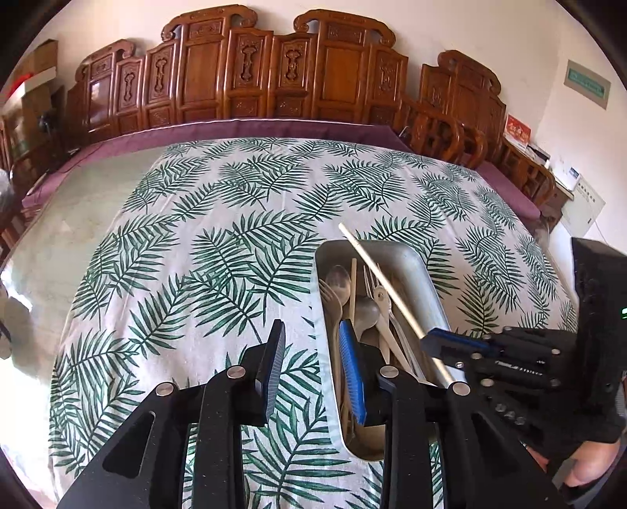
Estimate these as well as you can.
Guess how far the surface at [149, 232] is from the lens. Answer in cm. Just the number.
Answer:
30.0
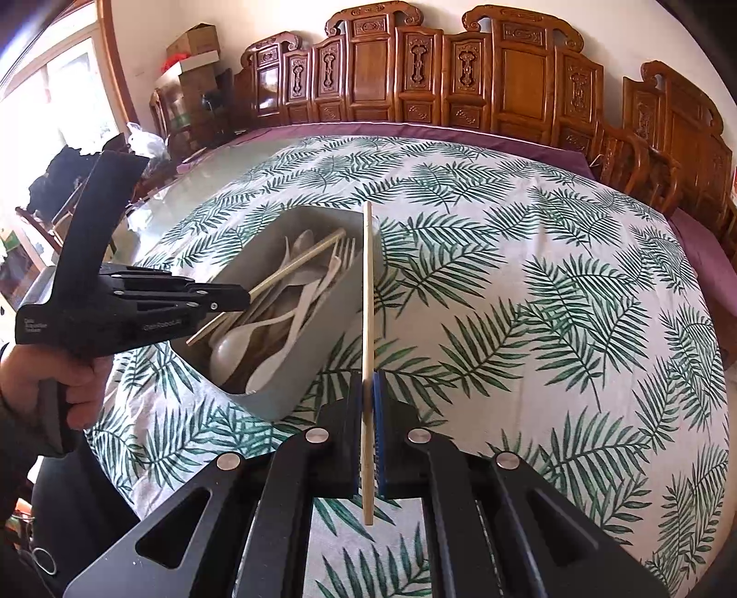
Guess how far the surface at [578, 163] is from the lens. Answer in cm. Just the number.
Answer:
70.8
